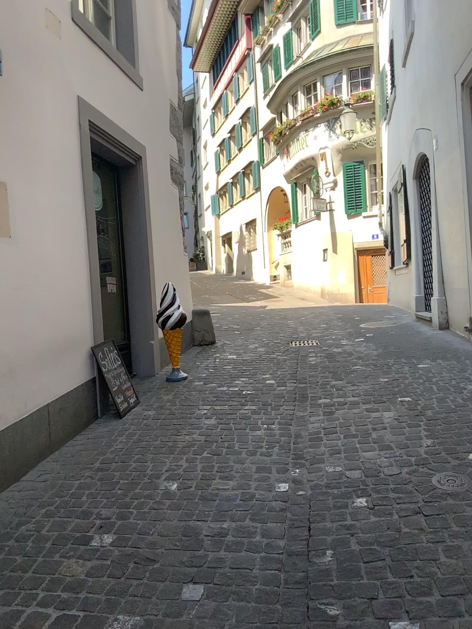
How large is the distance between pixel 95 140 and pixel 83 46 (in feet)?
2.37

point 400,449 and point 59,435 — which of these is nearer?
point 400,449

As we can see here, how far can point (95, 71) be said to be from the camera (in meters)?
4.48

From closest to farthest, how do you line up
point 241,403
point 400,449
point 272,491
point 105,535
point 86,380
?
point 105,535 → point 272,491 → point 400,449 → point 86,380 → point 241,403

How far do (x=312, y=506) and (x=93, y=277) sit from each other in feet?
8.32

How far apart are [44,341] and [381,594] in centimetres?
252

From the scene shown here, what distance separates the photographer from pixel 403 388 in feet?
13.9

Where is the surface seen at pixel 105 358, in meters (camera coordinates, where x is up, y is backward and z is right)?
(-0.37, -4.22, -1.05)

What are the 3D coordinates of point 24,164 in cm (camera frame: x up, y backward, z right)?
(94, -333, -135)

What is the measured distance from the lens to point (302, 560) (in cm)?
215

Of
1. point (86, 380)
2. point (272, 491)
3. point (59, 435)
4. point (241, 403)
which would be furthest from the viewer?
point (241, 403)

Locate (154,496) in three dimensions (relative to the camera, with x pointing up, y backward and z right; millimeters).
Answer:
(-960, -2742, -429)

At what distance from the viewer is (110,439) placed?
358cm

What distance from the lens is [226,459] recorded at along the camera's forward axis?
3.14m

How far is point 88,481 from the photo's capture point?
297cm

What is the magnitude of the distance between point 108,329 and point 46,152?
1581 mm

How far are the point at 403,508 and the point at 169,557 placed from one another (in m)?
1.08

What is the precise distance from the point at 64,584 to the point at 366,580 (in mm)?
1189

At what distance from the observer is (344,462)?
9.83 ft

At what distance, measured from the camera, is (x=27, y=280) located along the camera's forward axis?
331 cm

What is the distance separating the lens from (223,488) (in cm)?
278

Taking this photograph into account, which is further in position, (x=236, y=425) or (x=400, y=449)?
(x=236, y=425)
